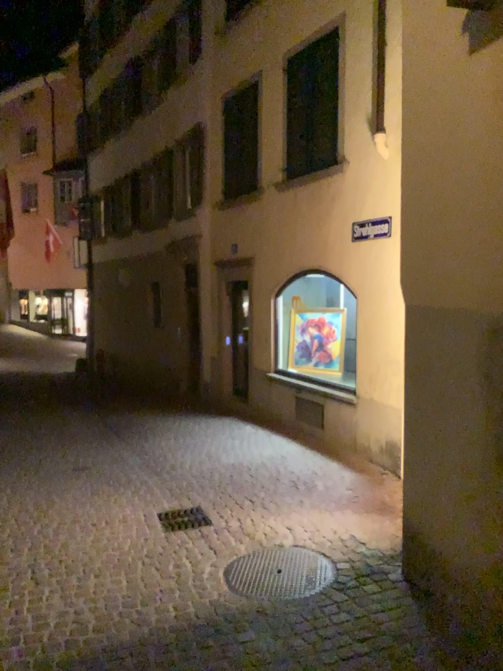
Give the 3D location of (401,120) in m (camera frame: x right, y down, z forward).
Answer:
(0.89, -1.23, 3.32)

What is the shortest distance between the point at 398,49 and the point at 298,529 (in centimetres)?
340

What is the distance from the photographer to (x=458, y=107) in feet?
9.33

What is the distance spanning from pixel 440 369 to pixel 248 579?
177 cm

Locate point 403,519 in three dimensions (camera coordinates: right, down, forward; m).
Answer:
(0.95, 1.18, 3.47)

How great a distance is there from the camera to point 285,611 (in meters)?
3.15

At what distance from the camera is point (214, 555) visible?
12.8 ft

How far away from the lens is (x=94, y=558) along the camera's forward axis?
152 inches

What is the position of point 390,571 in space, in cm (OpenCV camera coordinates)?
(88, 153, 352)

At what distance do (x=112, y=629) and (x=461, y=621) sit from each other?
71.7 inches

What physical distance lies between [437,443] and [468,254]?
106 cm

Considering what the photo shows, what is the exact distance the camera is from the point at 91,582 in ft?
11.5

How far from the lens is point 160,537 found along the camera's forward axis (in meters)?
4.23

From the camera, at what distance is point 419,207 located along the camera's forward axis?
3.24m

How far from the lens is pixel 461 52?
2824 mm

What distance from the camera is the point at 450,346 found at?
3.01 meters
